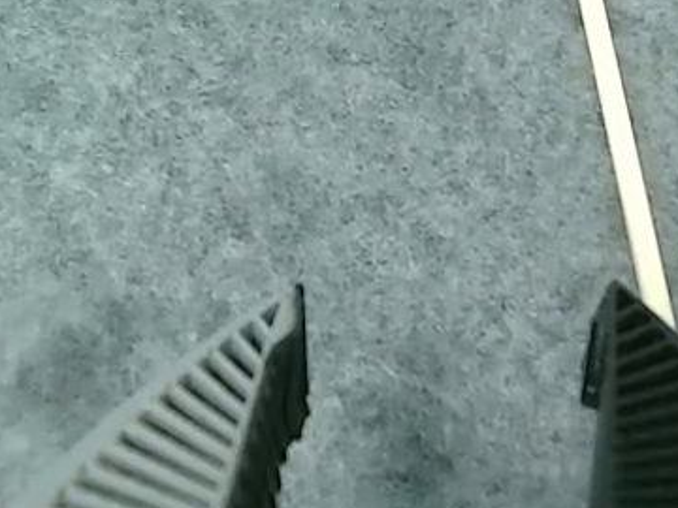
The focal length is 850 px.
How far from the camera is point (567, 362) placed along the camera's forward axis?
16.5 cm

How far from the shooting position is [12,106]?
0.172 m

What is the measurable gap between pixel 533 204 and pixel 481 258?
0.017 metres

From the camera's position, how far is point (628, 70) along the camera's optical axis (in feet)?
0.624

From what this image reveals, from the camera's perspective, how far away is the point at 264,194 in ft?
0.560

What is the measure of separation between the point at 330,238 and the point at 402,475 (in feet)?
0.152

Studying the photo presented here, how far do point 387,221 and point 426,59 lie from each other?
0.132 ft

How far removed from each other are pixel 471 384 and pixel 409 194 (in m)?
0.040

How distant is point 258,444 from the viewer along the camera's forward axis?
0.105 metres

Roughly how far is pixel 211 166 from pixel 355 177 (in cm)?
2.9

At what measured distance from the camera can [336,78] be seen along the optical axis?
0.182 m

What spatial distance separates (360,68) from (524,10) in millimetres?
43

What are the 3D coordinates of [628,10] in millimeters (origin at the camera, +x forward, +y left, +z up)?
(196, -68, 58)

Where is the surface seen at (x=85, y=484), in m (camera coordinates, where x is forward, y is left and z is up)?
(0.094, 0.026, -0.024)

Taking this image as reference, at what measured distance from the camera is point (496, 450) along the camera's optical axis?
0.158 m

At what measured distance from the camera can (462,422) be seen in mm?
159

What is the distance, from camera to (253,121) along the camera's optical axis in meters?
0.176

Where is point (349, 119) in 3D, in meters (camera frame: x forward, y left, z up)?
(0.179, -0.002, 0.028)
